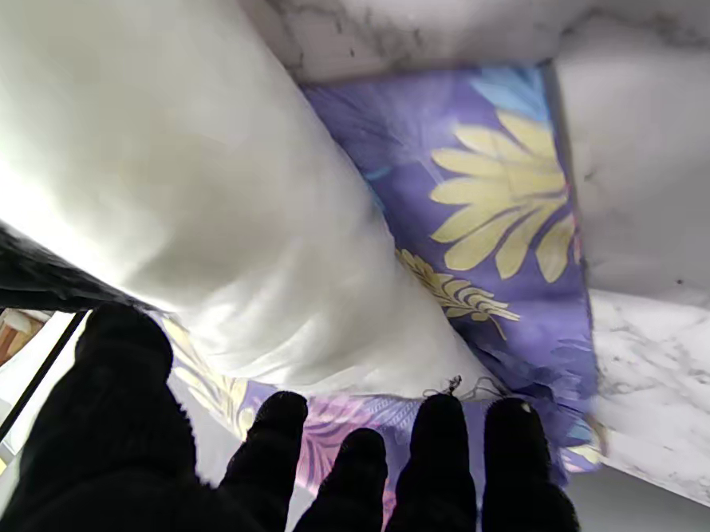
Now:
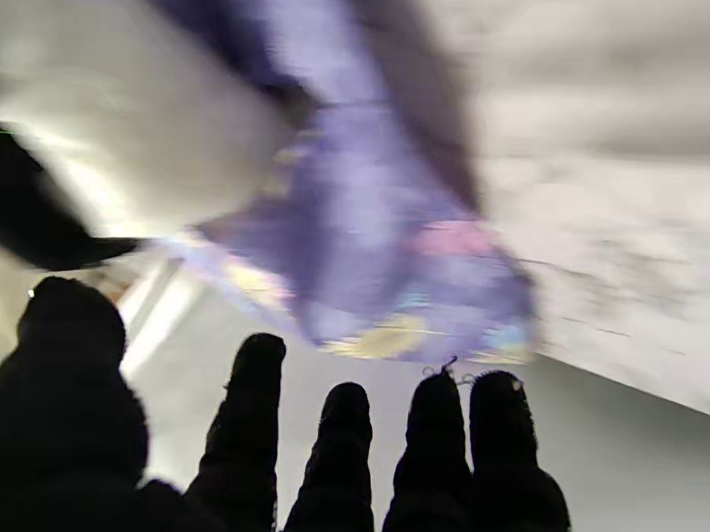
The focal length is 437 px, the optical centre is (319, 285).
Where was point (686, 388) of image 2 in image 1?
[614, 455]
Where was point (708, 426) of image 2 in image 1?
[632, 484]
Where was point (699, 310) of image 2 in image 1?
[635, 399]
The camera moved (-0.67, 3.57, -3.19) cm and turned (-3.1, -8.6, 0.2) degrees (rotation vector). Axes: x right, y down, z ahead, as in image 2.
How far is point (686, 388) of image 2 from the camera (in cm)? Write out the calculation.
Match in image 1: (614, 455)
Lens distortion: small
With the camera's turn undone = (614, 455) rotated by (3.1, 8.6, -0.2) degrees = (714, 446)
Parallax in y = 446 - 388 = 58 px
Pixels from centre = 446 - 285 = 161 px
Depth = (focal length × move down - pixels from centre × move ahead) / parallax = (437 × 3.57 - 161 × (-3.19)) / 58 = (1560.09 - (-513.59)) / 58 = 2073.68 / 58 = 35.8 cm
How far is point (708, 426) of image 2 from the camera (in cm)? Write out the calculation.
Match in image 1: (632, 484)
Lens distortion: small
With the camera's turn undone = (632, 484) rotated by (3.1, 8.6, -0.2) degrees = (735, 479)
Parallax in y = 479 - 426 = 53 px
Pixels from centre = 479 - 285 = 194 px
Depth = (focal length × move down - pixels from centre × move ahead) / parallax = (437 × 3.57 - 194 × (-3.19)) / 53 = (1560.09 - (-618.86)) / 53 = 2178.95 / 53 = 41.1 cm
